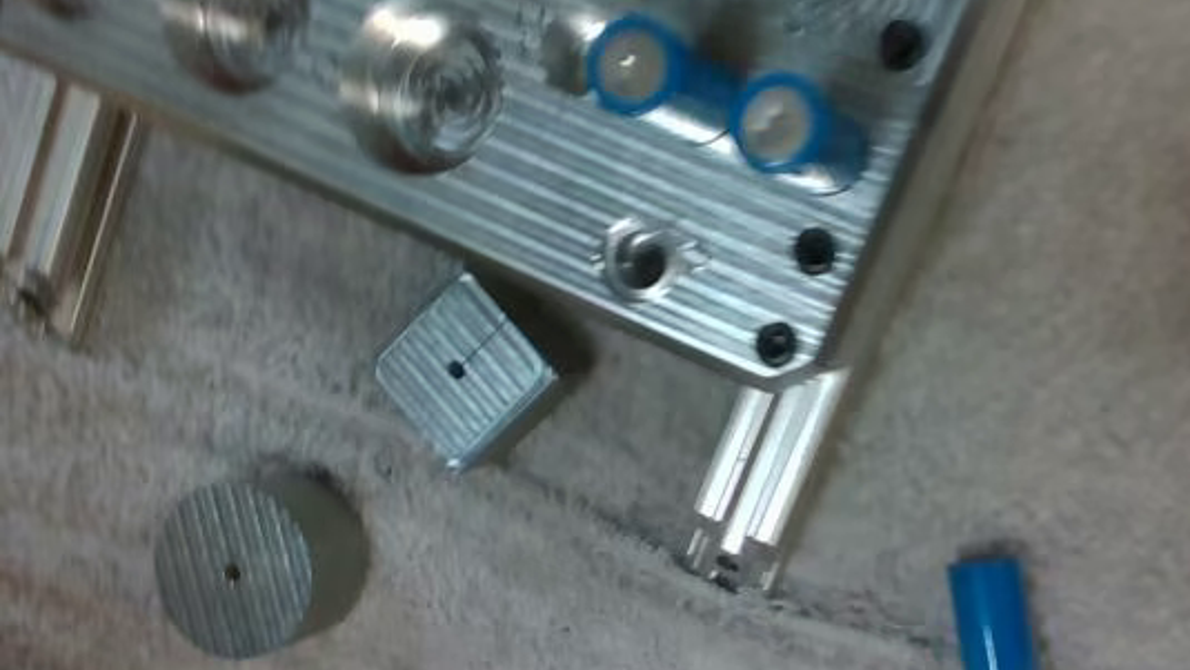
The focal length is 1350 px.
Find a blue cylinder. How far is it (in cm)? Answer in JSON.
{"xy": [788, 130], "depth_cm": 24.6}
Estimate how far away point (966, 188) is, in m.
0.34
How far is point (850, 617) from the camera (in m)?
0.36
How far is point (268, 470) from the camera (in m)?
0.40
